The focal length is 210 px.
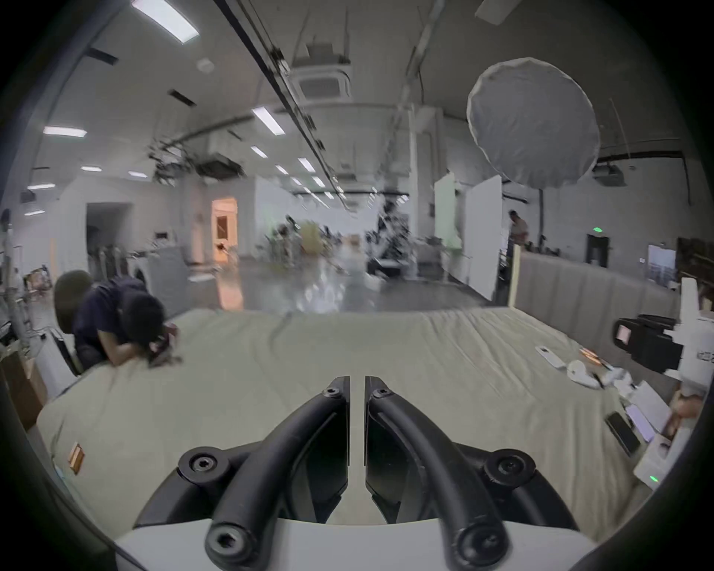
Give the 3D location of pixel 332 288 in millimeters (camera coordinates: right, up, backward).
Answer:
(-424, -30, -3595)

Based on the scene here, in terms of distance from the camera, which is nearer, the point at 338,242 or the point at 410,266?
the point at 410,266

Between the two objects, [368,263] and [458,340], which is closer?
[458,340]

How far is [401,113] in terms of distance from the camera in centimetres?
468.8

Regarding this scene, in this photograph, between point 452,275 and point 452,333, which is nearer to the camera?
point 452,333

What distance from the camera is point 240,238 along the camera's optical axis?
632.6 centimetres

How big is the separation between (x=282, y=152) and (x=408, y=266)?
5.850 m

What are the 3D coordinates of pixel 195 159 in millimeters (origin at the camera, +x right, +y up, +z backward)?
(-4922, 3888, -4443)

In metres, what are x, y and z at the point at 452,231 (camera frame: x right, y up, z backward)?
(1.779, 1.042, -3.640)

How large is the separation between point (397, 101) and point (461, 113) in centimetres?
202.7

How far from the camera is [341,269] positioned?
505.0 cm

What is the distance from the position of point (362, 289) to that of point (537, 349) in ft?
9.557

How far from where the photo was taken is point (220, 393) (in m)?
0.438

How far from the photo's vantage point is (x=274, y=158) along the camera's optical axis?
6.362 m

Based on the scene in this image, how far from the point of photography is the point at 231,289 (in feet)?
11.510

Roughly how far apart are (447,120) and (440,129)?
2.565ft

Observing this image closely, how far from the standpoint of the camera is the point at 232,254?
5.857 metres

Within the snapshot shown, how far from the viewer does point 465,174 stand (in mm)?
5563

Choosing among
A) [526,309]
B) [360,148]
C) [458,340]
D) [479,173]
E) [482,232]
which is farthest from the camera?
[360,148]

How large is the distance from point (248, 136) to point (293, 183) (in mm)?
2393

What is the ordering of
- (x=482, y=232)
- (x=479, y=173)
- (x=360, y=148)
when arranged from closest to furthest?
(x=482, y=232) → (x=479, y=173) → (x=360, y=148)

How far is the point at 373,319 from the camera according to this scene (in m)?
0.992

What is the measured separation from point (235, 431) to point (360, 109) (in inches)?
289.58
